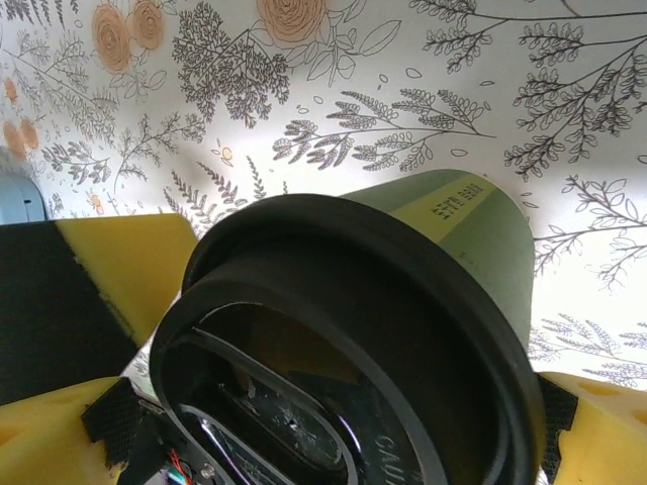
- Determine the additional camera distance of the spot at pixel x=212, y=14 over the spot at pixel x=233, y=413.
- ~109 millimetres
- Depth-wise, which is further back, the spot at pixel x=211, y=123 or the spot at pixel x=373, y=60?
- The spot at pixel x=211, y=123
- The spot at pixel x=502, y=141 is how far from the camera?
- ~150 millimetres
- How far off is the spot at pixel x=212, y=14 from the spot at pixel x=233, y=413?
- ~197 millimetres
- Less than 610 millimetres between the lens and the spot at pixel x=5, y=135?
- Yes
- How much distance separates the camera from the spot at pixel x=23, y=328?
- ~84 millimetres
